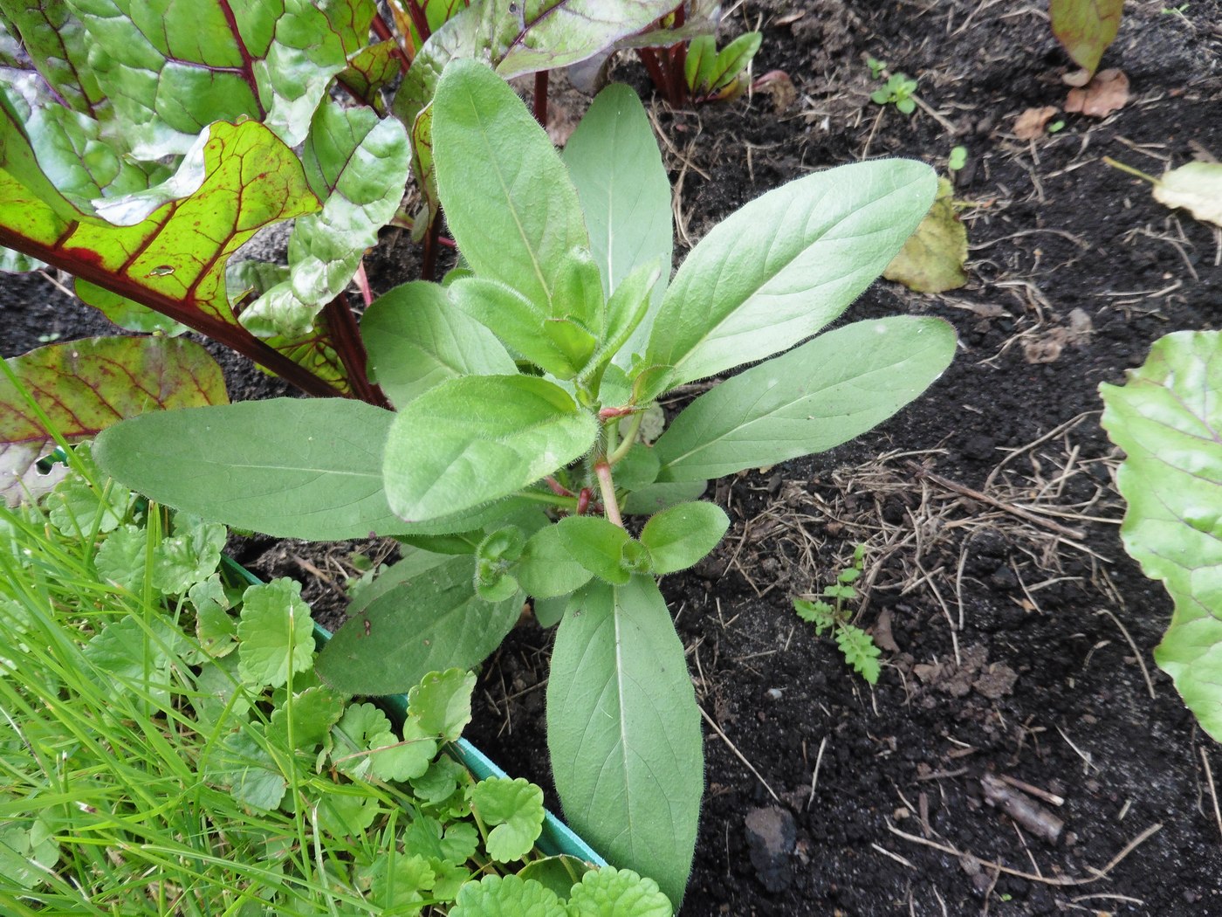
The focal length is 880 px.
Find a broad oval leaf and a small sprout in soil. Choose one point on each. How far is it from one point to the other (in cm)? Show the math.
Broad oval leaf: pixel (626, 733), depth ≈ 22.3 cm
Small sprout in soil: pixel (840, 620), depth ≈ 29.5 cm
Gap in the image plane ≈ 7.5 cm
Depth gap = 29.5 − 22.3 = 7.2 cm
Straight-line distance = √(gap in the image plane² + depth gap²) = √(7.5² + 7.2²) = 10.4 cm
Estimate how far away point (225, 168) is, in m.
0.219
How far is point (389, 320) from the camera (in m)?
0.254
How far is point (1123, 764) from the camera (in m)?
0.265
